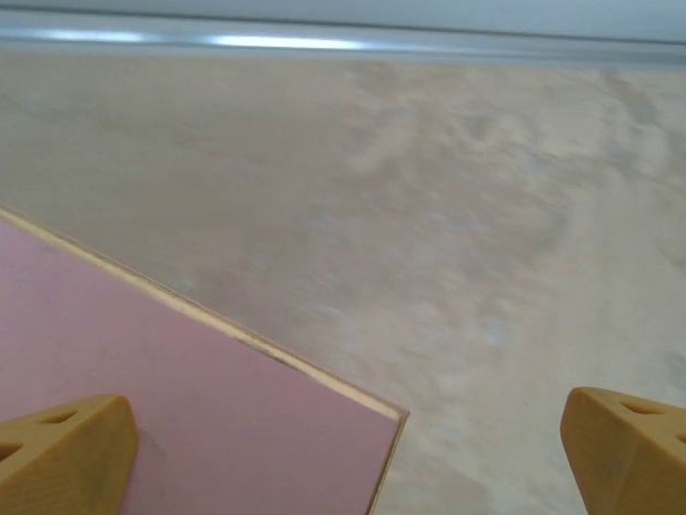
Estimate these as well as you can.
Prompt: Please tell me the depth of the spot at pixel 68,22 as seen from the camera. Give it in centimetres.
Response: 20.9 cm.

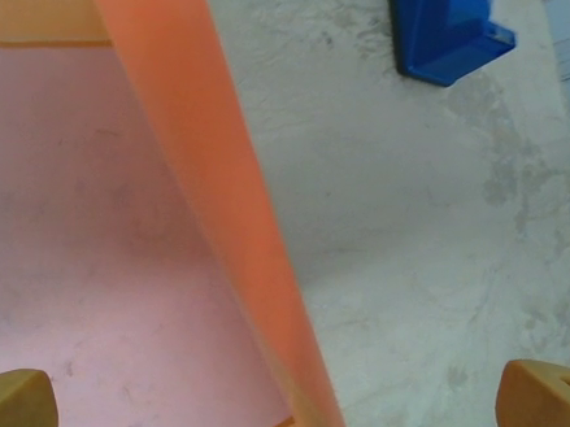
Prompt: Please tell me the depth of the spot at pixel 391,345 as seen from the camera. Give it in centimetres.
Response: 33.1 cm.

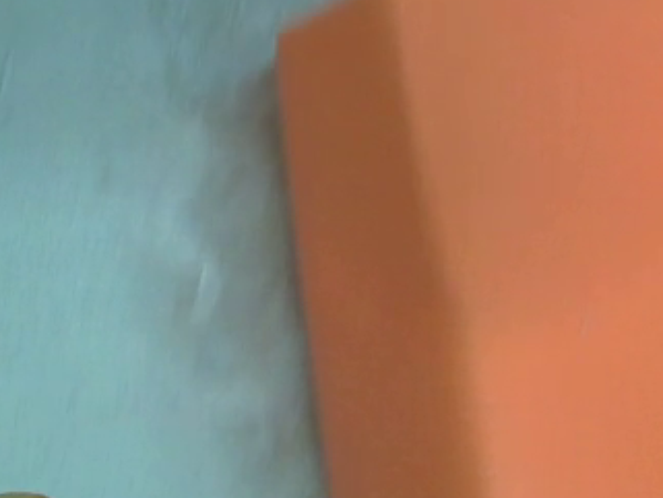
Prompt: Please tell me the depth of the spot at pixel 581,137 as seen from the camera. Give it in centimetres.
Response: 16.7 cm.

